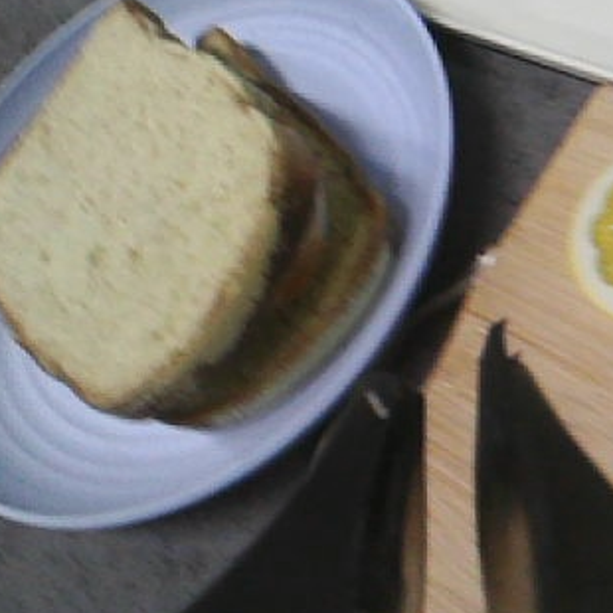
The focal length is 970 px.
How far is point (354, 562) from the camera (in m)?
0.11
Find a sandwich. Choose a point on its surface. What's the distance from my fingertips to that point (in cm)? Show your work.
Where the fingertips would meet: pixel (451, 442), depth ≈ 11.7 cm
Sandwich: pixel (176, 238), depth ≈ 29.0 cm
Forward = object depth - fingertip depth = 29.0 - 11.7 = 17.3 cm
Right of the fingertips ≈ -7.7 cm
Down from the fingertips ≈ -1.3 cm
Total distance = √(forward² + right² + down²) = √(17.3² + (-7.7)² + (-1.3)²) = 19.0 cm
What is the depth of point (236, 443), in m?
0.31
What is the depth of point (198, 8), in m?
0.40
